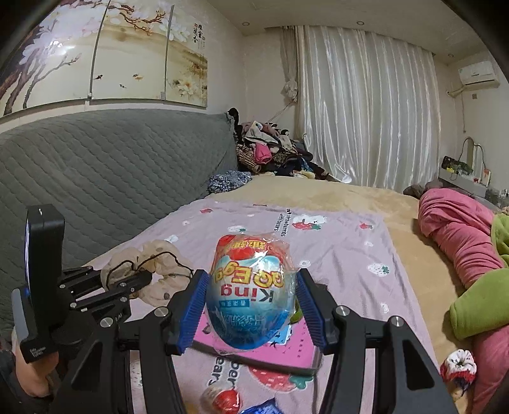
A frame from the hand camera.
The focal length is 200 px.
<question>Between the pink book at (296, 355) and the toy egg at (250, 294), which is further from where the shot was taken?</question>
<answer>The pink book</answer>
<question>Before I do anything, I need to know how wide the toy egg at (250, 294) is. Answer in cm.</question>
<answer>4.6 centimeters</answer>
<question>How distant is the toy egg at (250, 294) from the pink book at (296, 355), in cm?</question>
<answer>31.5 centimeters</answer>
